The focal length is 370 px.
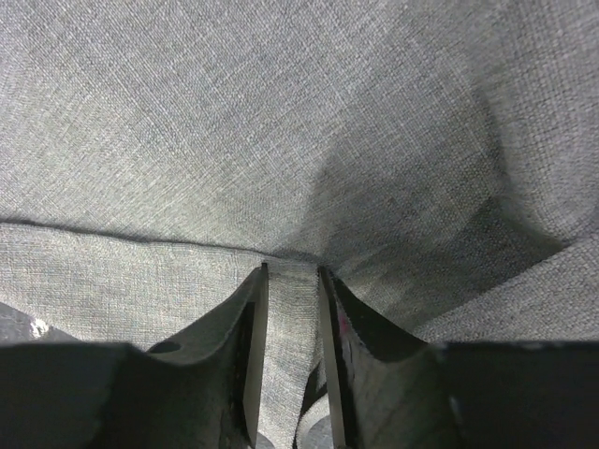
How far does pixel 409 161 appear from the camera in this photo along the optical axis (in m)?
0.13

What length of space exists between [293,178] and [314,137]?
0.02 m

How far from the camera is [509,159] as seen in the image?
116 millimetres

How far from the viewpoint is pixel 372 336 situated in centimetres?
8.0

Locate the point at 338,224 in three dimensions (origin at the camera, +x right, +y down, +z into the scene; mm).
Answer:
(16, 0, 143)

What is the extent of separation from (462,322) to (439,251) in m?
0.03

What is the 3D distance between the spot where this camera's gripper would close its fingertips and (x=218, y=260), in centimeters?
3.4

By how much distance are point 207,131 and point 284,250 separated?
55 millimetres

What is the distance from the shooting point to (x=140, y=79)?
13.2 centimetres

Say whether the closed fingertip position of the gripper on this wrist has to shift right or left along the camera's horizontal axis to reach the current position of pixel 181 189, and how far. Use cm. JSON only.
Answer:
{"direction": "left", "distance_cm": 4.5}

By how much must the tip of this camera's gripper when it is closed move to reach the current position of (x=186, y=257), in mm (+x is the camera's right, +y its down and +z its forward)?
(-47, -7, 11)

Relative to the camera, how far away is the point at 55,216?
16.2 cm

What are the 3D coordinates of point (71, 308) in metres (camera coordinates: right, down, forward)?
(-0.115, 0.042, 0.184)

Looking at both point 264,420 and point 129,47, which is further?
point 264,420

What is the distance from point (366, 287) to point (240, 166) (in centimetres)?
7.1

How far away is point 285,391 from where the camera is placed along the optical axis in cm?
18.2

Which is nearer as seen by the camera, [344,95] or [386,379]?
[386,379]

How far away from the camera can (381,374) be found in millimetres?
44

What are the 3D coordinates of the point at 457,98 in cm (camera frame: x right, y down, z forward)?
(5.2, -4.2, 11.9)

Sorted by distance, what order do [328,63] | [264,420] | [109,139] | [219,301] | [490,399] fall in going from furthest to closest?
[264,420] → [219,301] → [109,139] → [328,63] → [490,399]

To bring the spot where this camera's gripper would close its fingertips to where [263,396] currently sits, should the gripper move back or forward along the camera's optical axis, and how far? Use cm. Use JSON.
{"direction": "forward", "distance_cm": 3.7}

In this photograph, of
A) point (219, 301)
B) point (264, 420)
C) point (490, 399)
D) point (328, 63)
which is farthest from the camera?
point (264, 420)

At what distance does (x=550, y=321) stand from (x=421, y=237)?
0.163 ft

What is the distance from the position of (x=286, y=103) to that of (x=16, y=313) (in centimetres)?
18.3

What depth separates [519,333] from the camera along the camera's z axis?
123mm

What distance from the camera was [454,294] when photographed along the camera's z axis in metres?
0.14
